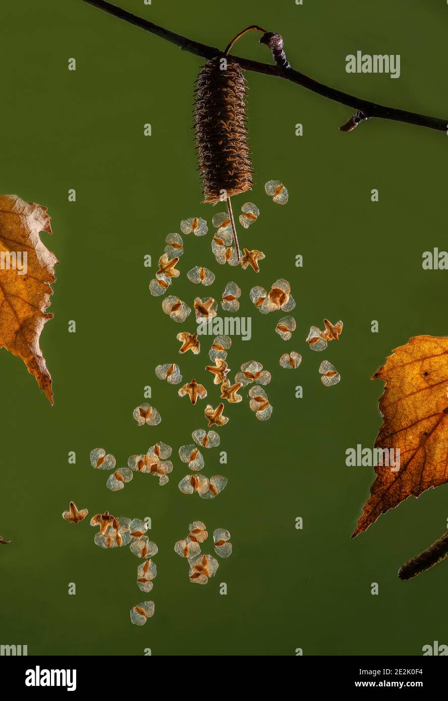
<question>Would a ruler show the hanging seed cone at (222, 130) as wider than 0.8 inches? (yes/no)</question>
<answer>No</answer>
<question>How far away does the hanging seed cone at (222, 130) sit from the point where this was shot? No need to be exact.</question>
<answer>5 inches</answer>
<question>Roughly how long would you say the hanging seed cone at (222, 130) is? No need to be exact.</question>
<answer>1 inch</answer>
